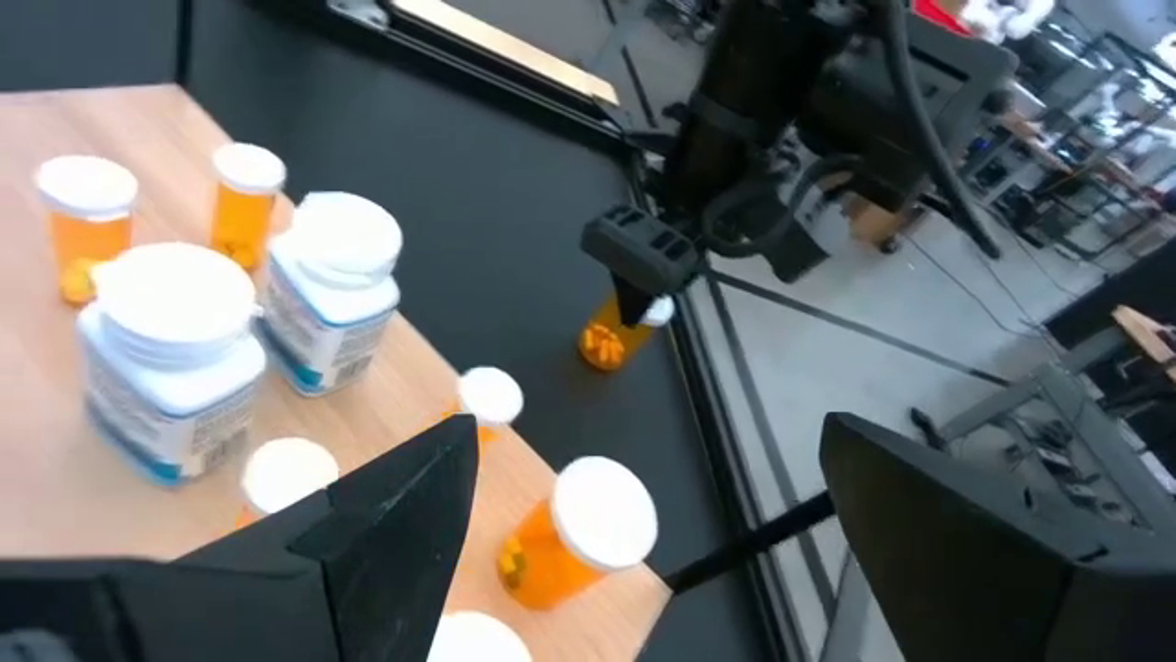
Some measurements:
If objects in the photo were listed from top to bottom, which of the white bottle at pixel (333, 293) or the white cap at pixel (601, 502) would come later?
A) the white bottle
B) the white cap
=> B) the white cap
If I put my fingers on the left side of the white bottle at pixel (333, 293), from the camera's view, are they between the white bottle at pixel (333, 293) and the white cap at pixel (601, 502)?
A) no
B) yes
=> A) no
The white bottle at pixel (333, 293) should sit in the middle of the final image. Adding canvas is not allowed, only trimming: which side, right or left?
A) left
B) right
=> B) right
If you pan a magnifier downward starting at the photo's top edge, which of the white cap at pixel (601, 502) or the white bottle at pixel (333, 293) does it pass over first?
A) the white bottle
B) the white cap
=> A) the white bottle
